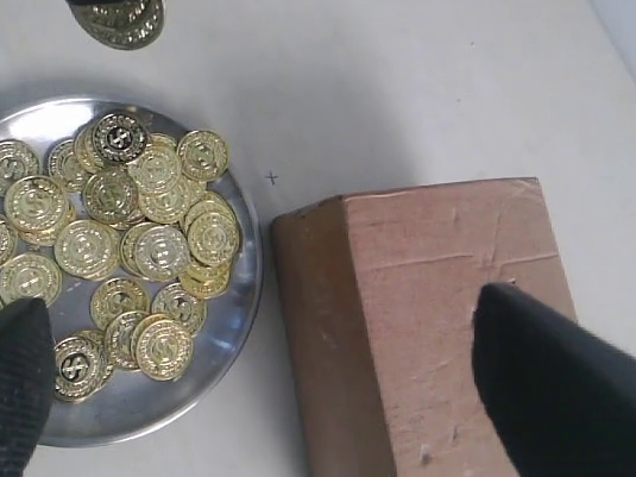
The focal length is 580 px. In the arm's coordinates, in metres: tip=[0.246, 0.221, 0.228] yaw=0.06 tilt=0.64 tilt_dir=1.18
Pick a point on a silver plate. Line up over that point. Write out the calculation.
Silver plate: at (132, 407)
Where the gripper would land: (117, 308)
Offset right in the image ~ 0.011 m
Offset up in the image ~ -0.055 m
Image right, in the arm's axes = (cos(yaw), sin(yaw)) = (cos(0.06), sin(0.06)) = (0.998, 0.060)
Image up, in the arm's axes = (-sin(yaw), cos(yaw)) = (-0.060, 0.998)
Move = offset right * image right + offset up * image up = 0.011 * (0.998, 0.060) + (-0.055) * (-0.060, 0.998) = (0.014, -0.054) m
Target = tip + move = (0.246, 0.221) + (0.014, -0.054) = (0.260, 0.167) m
Length of the move = sqrt(0.014**2 + (-0.054)**2) = 0.056 m
Lined up before moving (within 0.02 m)? 0.056 >= 0.02, so no
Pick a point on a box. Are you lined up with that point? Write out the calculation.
Box: at (383, 271)
Where the gripper would land: (117, 308)
Offset right in the image ~ 0.120 m
Offset up in the image ~ 0.022 m
Image right, in the arm's axes = (cos(yaw), sin(yaw)) = (cos(0.06), sin(0.06)) = (0.998, 0.060)
Image up, in the arm's axes = (-sin(yaw), cos(yaw)) = (-0.060, 0.998)
Move = offset right * image right + offset up * image up = 0.120 * (0.998, 0.060) + 0.022 * (-0.060, 0.998) = (0.118, 0.029) m
Target = tip + move = (0.246, 0.221) + (0.118, 0.029) = (0.364, 0.250) m
Length of the move = sqrt(0.118**2 + 0.029**2) = 0.122 m
Lined up (within 0.02 m)? 0.122 >= 0.02, so no
